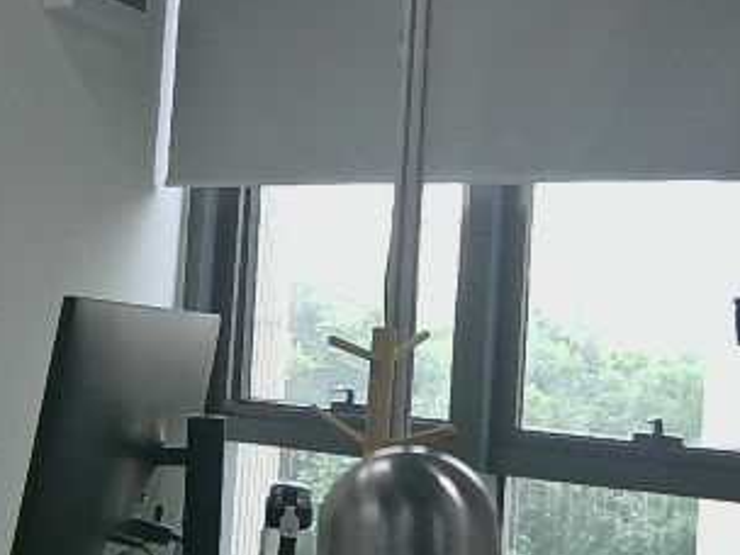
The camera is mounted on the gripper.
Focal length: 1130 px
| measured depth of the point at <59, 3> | 2.68 m |
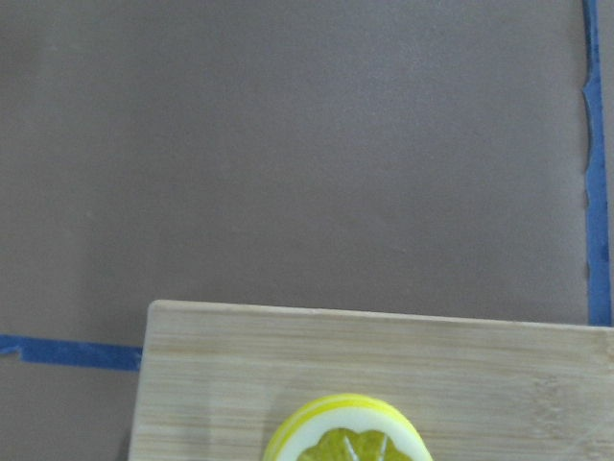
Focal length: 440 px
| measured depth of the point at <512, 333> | 0.18 m |
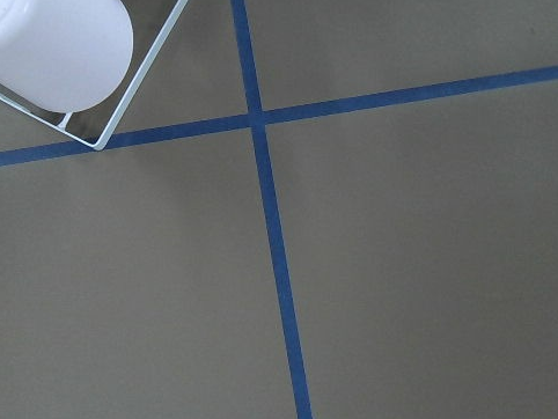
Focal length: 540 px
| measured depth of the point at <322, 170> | 0.38 m |
